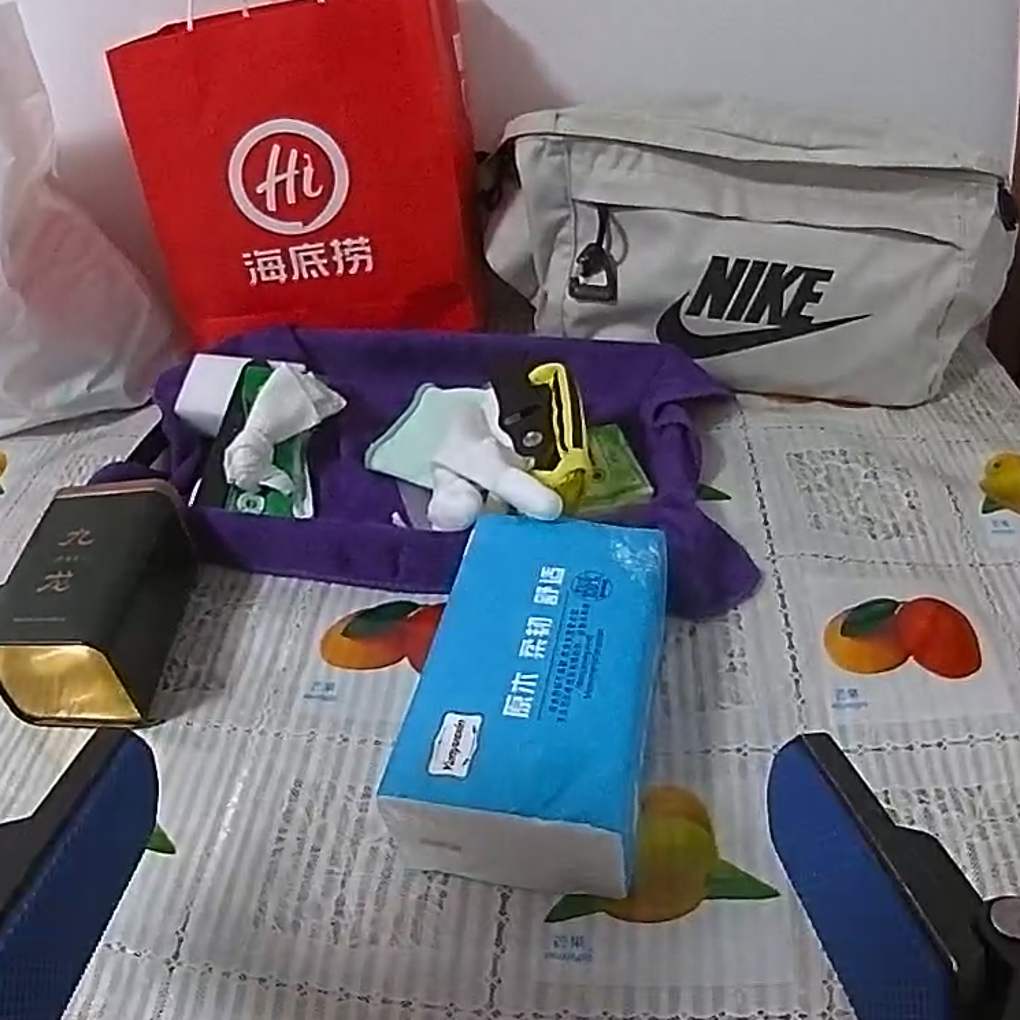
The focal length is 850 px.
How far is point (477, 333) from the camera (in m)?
0.576
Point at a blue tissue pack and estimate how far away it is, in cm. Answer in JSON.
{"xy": [518, 755], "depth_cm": 28.4}
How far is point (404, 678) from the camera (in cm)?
39.6
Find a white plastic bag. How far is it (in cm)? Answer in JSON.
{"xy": [8, 316], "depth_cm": 52.1}
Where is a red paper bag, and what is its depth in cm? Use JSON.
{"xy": [306, 162], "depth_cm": 53.0}
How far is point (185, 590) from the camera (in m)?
0.442
